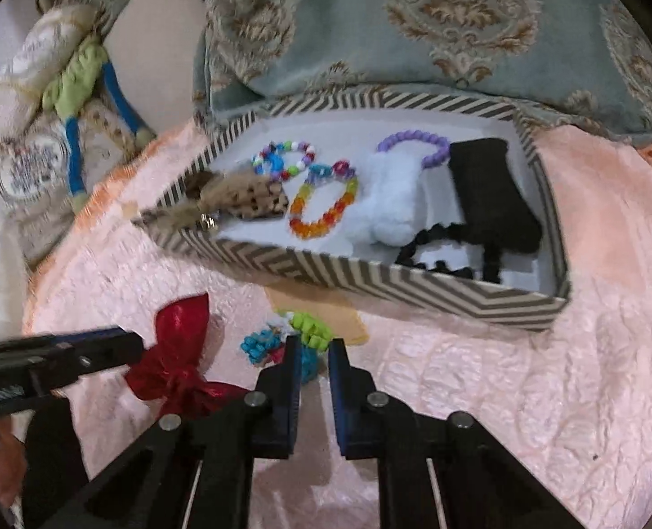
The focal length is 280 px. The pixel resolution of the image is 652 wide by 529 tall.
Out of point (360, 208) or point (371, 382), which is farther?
point (360, 208)

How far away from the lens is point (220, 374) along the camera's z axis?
0.147 m

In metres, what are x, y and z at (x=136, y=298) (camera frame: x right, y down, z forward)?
(-0.170, 0.030, 0.204)

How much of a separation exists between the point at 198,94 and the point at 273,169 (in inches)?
12.46

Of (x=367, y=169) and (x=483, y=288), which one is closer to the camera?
(x=483, y=288)

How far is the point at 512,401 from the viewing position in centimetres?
9.9

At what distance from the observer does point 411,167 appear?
15.7cm

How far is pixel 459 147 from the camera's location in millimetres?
179

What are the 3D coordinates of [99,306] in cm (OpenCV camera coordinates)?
(-23.3, 4.1, 21.1)

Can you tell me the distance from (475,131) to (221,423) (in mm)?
311

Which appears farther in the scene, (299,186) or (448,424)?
(299,186)

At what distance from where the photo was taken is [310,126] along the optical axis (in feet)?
1.007

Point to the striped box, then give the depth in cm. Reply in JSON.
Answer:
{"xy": [368, 278], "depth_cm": 13.8}

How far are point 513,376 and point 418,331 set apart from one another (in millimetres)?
58

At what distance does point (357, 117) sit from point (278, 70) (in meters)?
0.179

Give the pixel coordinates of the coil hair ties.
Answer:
(311, 330)

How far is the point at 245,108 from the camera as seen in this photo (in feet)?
1.269

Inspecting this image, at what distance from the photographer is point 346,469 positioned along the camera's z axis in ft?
0.324

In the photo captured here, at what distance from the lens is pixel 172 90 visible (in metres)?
0.515
